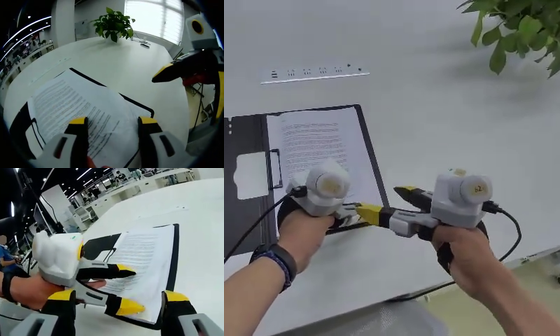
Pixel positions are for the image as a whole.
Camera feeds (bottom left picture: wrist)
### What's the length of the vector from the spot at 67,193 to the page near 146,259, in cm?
The distance is about 587.9 centimeters.

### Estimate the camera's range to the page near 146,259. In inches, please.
10.4 inches or so.

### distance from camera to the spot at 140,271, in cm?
Looks like 24.1 centimeters.

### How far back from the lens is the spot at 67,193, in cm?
Depth: 471.3 centimeters.

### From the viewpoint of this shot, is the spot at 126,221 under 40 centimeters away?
No

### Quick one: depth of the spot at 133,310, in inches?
I'd estimate 6.1 inches.

